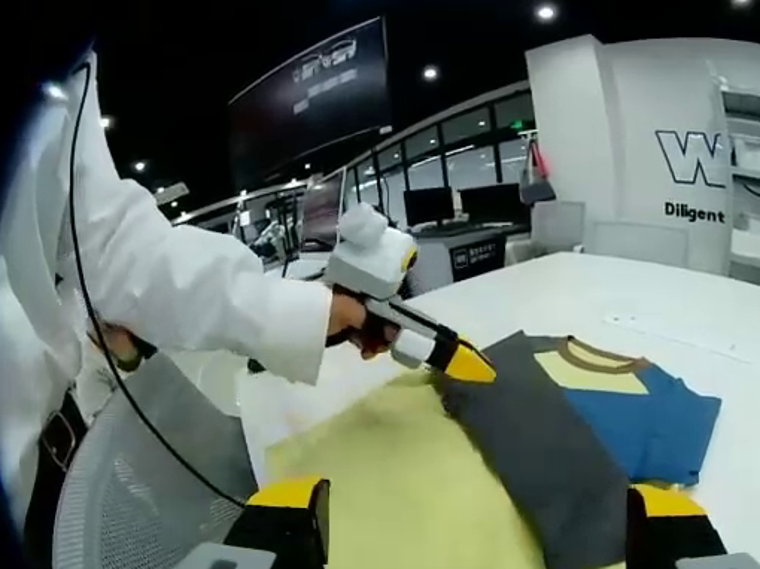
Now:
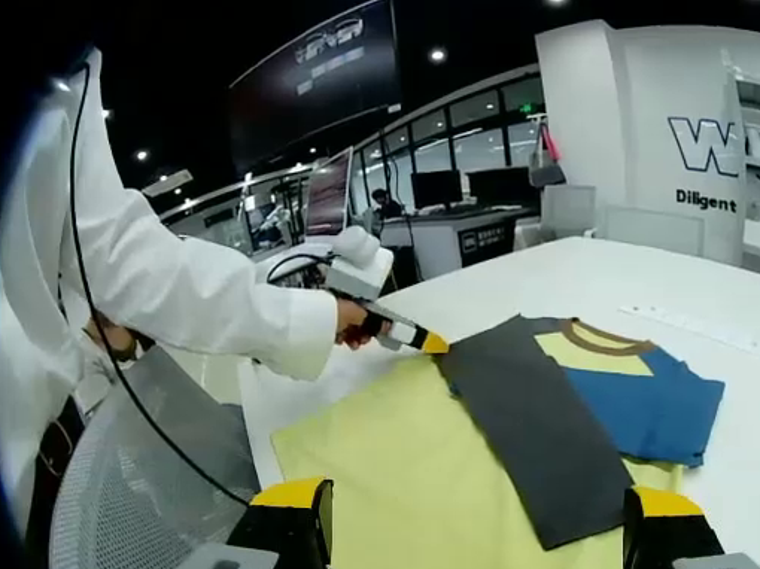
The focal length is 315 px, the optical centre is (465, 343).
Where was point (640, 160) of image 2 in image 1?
[629, 174]
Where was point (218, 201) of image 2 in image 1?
[213, 215]
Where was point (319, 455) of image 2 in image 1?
[318, 465]
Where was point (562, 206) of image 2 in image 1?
[552, 222]
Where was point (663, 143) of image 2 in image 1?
[652, 157]
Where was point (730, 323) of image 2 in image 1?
[722, 334]
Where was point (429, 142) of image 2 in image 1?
[422, 159]
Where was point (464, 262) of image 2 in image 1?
[455, 278]
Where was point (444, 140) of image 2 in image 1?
[437, 157]
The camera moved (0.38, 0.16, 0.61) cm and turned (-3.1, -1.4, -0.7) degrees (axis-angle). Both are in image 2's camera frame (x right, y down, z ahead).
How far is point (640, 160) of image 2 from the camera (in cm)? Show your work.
Match in image 1: (629, 174)
Lens distortion: too large to triangulate
Estimated depth ≈ 196.5 cm
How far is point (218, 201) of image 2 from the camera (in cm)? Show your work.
Match in image 1: (213, 215)
Lens distortion: too large to triangulate
Estimated depth ≈ 391.2 cm
